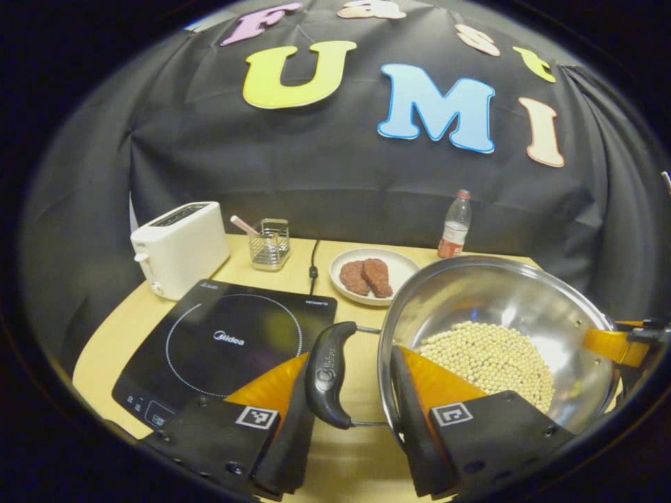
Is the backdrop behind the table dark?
Yes, a dark cloth hangs behind the table.
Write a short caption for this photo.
A gripper's view of a tabletop kitchen setup with appliances, food and a metal pan in front of a dark curtain with colorful letters.
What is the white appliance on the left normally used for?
Toasting bread
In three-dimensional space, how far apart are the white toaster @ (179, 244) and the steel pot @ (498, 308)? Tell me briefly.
approx 54.1 cm
